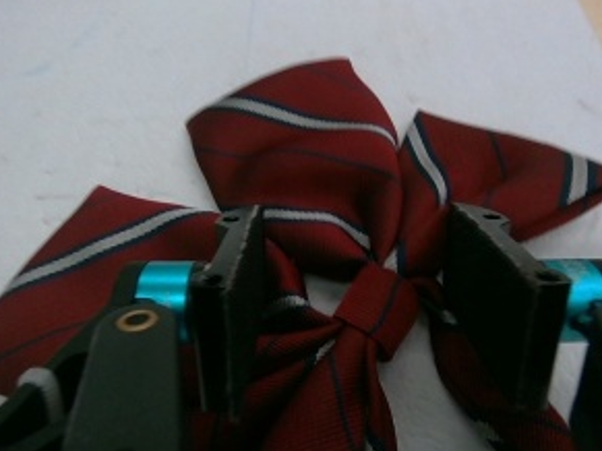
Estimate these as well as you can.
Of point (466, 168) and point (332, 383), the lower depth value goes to point (332, 383).
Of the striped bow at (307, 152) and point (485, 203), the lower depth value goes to point (485, 203).
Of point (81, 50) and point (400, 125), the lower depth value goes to point (400, 125).
